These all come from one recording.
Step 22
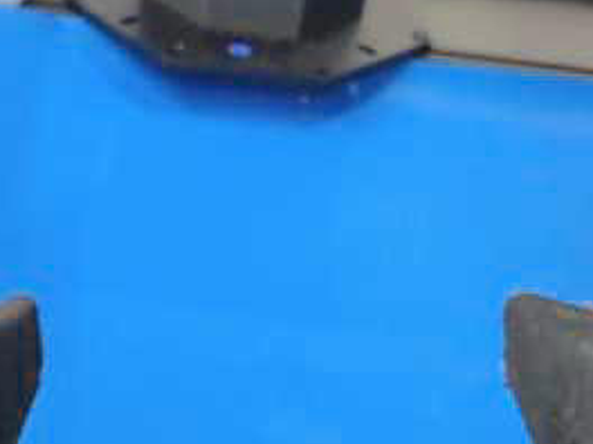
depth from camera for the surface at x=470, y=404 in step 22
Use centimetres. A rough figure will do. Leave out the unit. 59
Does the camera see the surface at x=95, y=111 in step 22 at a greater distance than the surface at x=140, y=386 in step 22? Yes.
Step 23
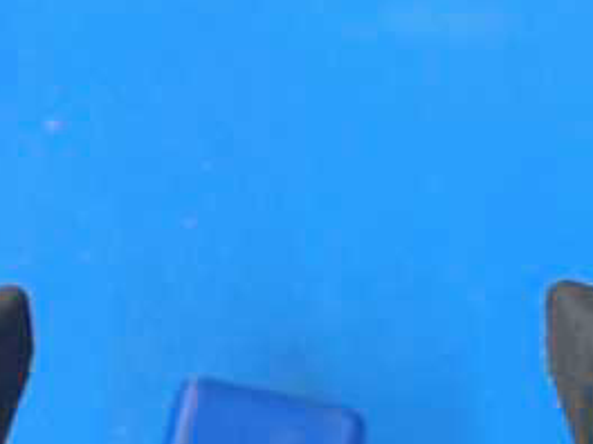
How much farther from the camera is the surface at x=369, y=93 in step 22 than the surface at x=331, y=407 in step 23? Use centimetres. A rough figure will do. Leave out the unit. 48
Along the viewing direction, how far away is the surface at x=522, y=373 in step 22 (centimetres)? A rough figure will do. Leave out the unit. 15
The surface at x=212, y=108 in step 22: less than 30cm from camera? No.
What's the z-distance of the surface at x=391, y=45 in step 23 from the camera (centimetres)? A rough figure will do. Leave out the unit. 36
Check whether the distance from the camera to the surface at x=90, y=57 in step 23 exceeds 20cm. Yes.
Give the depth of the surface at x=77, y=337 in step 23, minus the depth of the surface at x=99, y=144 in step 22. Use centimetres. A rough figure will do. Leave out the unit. -36
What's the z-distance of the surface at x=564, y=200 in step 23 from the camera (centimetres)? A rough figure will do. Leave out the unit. 35
